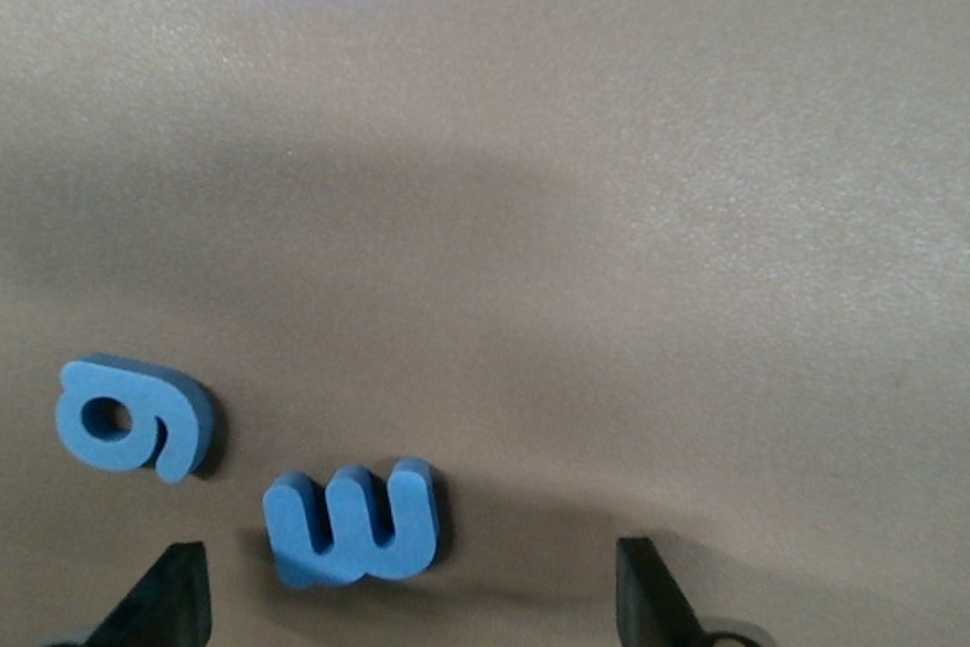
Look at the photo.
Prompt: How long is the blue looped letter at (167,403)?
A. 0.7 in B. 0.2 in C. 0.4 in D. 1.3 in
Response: D

